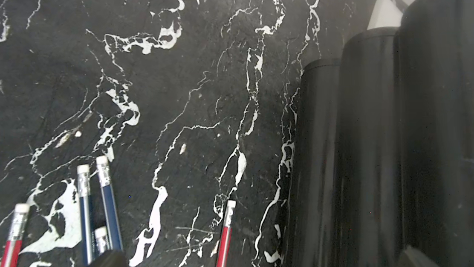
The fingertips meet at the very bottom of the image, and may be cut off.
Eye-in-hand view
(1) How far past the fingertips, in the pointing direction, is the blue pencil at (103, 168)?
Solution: 9.6 centimeters ahead.
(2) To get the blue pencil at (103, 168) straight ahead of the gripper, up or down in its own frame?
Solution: Go down.
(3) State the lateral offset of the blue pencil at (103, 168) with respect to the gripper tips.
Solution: Best guess: 11.1 centimeters left.
